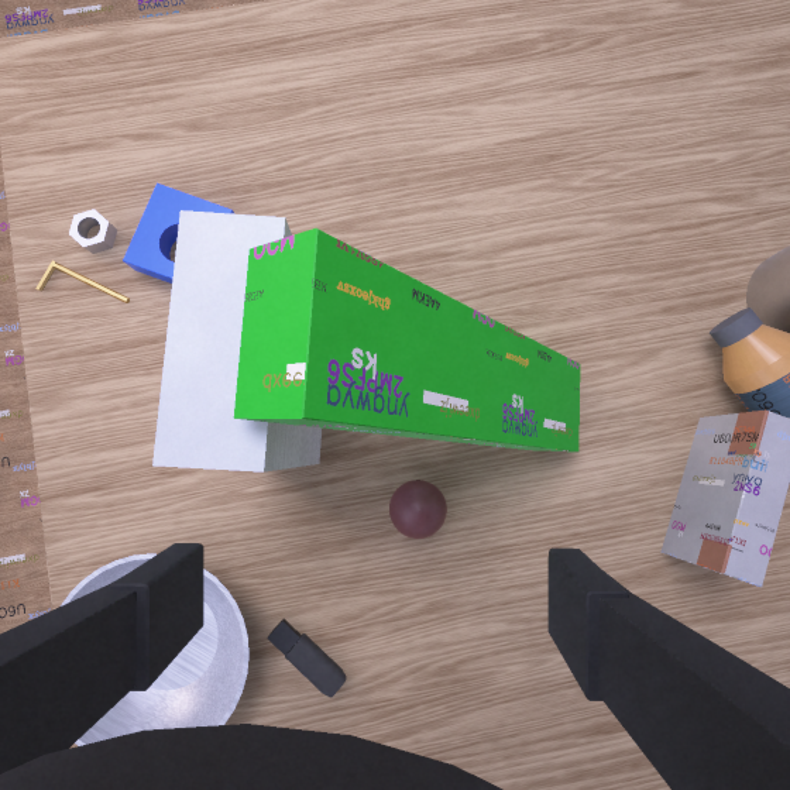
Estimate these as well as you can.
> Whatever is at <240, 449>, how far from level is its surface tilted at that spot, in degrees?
0°.
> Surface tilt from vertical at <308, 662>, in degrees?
90°.
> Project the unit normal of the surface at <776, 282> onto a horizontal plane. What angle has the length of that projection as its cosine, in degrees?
2°.
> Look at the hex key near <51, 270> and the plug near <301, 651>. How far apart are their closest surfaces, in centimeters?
25.5 centimeters.
